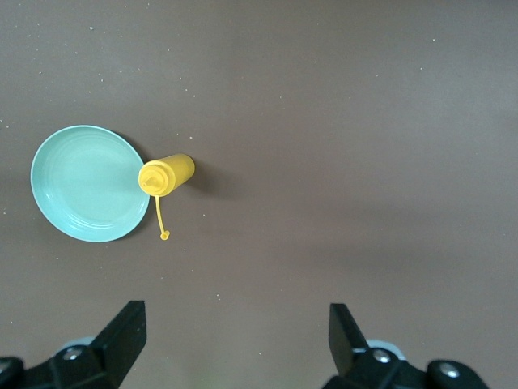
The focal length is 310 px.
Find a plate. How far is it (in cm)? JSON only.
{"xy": [85, 169], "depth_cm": 53.3}
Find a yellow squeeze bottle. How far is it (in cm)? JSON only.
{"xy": [160, 176], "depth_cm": 39.5}
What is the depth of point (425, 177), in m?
0.544
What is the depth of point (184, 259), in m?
0.576
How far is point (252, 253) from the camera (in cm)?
57.3
